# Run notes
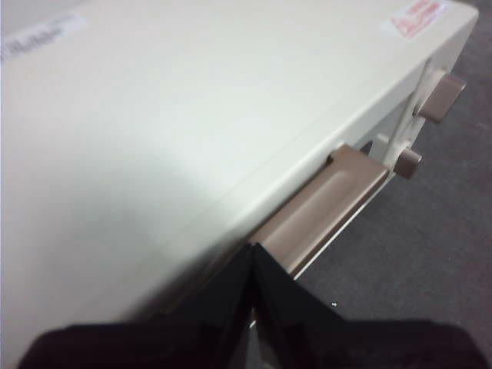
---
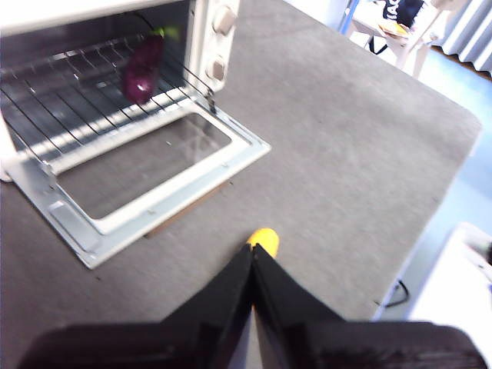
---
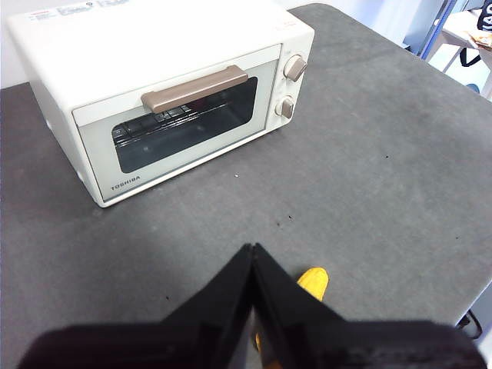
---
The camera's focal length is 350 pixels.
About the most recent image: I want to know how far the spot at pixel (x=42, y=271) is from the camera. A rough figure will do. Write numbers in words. forty-five centimetres
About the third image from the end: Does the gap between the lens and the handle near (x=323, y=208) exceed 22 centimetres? no
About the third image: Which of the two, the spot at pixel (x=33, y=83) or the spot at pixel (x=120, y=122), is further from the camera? the spot at pixel (x=33, y=83)
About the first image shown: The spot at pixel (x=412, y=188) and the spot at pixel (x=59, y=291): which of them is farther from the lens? the spot at pixel (x=412, y=188)
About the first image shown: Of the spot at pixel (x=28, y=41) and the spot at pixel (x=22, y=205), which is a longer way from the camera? the spot at pixel (x=28, y=41)
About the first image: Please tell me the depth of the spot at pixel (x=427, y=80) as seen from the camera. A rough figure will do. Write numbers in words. twenty-three centimetres
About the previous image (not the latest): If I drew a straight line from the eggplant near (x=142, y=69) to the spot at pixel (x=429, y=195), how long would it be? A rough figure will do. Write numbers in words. forty-nine centimetres
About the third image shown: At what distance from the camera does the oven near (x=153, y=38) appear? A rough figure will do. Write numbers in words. forty-five centimetres
